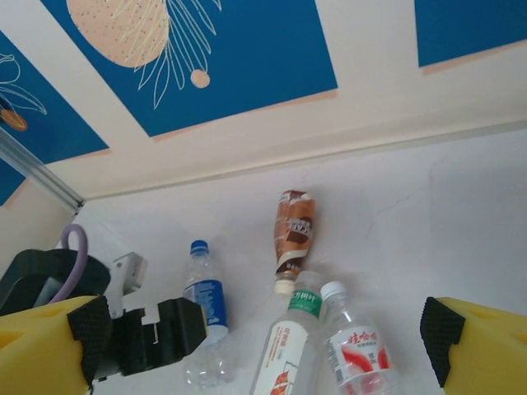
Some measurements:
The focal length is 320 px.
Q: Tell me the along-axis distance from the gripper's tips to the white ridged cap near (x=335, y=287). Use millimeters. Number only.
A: 241
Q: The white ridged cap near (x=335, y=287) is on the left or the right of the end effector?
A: right
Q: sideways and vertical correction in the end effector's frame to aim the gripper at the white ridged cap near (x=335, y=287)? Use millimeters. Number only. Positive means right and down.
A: 88, 209
